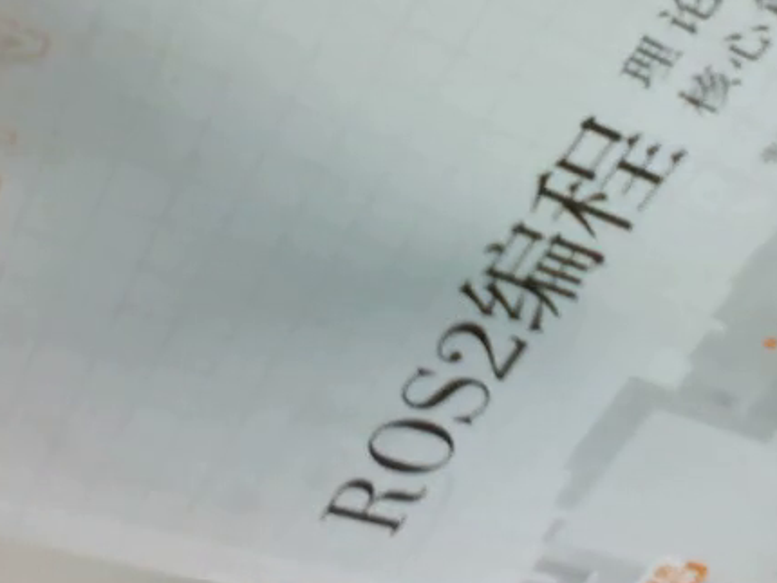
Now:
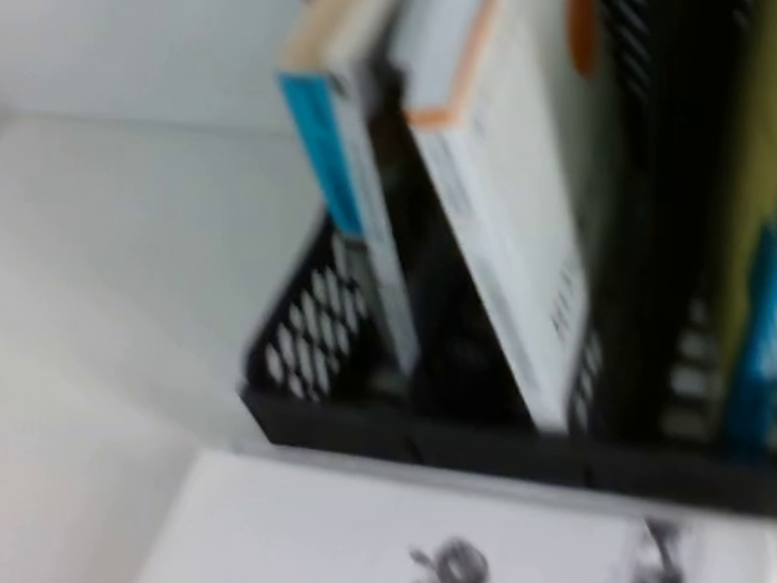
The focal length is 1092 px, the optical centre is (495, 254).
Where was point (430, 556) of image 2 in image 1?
out of view
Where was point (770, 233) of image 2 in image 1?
out of view
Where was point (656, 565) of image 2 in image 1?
out of view
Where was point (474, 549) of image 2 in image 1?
out of view
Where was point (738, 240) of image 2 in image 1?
out of view
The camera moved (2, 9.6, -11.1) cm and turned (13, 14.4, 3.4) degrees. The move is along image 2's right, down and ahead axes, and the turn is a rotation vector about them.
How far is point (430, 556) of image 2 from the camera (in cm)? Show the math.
Match in image 1: out of view, so can't triangulate
Estimated depth: about 45.5 cm
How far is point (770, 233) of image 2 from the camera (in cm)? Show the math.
Match in image 1: out of view, so can't triangulate
Estimated depth: about 40.7 cm
